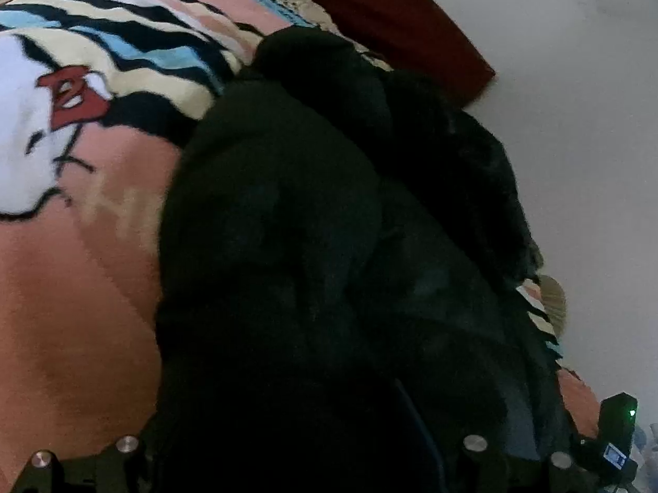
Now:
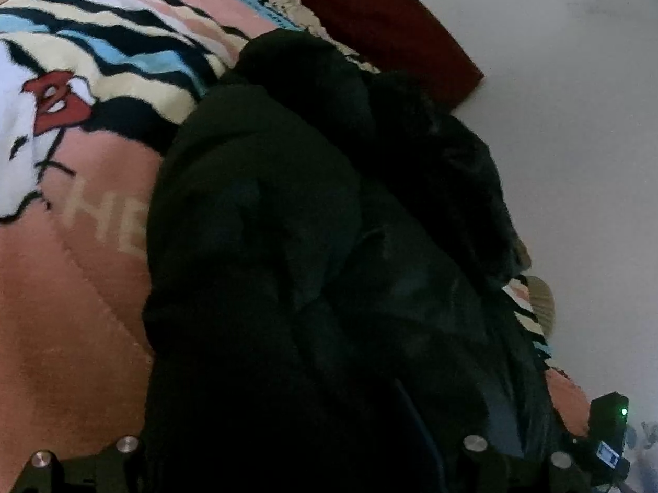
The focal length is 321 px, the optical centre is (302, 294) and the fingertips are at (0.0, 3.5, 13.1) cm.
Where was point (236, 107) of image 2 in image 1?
[254, 103]
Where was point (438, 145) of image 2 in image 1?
[454, 144]
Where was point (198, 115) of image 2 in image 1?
[216, 111]
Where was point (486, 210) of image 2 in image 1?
[502, 209]
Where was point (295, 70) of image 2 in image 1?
[310, 67]
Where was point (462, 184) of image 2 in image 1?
[479, 183]
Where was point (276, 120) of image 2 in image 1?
[297, 118]
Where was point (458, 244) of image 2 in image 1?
[475, 243]
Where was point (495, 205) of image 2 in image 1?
[511, 204]
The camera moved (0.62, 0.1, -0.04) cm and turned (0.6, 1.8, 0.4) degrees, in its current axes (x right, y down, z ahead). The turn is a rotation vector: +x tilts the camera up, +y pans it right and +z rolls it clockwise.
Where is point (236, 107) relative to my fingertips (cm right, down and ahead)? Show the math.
In image 1: (254, 103)
Lens distortion: too large to triangulate
Estimated depth ~ 15.2 cm
Right of the camera ~ -3.6 cm
Down from the camera ~ -10.3 cm
Offset = (right, down, depth) - fingertips = (-3.6, -10.3, 15.2) - (0.0, 3.5, 13.1) = (-3.6, -13.8, 2.1) cm
Between the fingers? no
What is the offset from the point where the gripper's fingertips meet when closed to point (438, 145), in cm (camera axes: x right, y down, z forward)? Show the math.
In image 1: (454, 144)
Lens distortion: too large to triangulate
Estimated depth ~ 27.0 cm
Right of the camera ~ 13.3 cm
Down from the camera ~ -14.6 cm
Offset = (right, down, depth) - fingertips = (13.3, -14.6, 27.0) - (0.0, 3.5, 13.1) = (13.3, -18.1, 13.9) cm
Between the fingers? no
